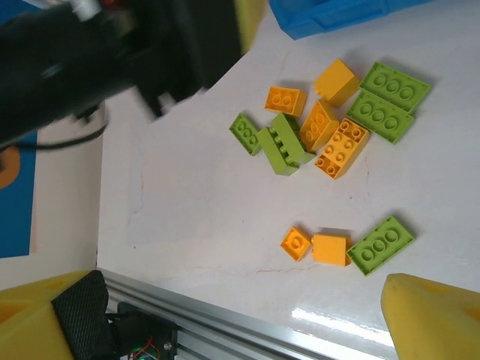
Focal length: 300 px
A graduated filter darkens the photo progressively toward its bottom edge. Which of the lime green lego located at (384, 119) or the green brick located at (379, 247) gets darkened more?
The green brick
Would the green brick located at (379, 247) get closer to the centre if the camera's view shifted left?
No
If detections are sorted by top-left-origin y in descending order, which comes first, the lime green lego located at (384, 119) or the green brick located at (379, 247)?
The green brick
Which half of the photo would you search to find the lime green lego located at (384, 119), right or left?
Right
If the green brick located at (379, 247) were knocked straight sideways toward the closer of the photo's left and right edges, which edge would it head for, right or left?
Right
